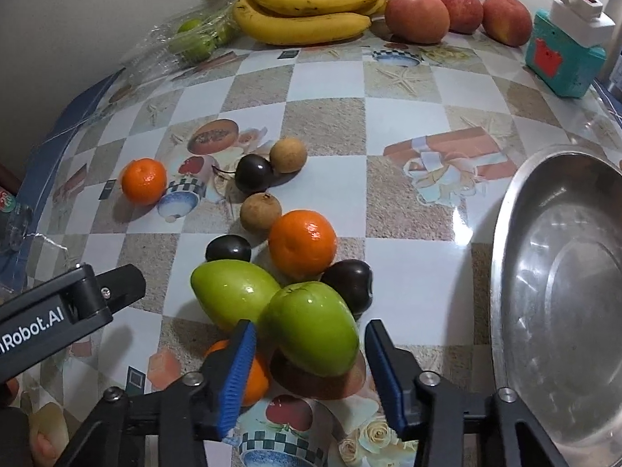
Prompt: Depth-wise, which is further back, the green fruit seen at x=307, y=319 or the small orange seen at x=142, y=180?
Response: small orange

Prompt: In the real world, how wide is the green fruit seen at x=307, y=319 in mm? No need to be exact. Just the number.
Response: 35

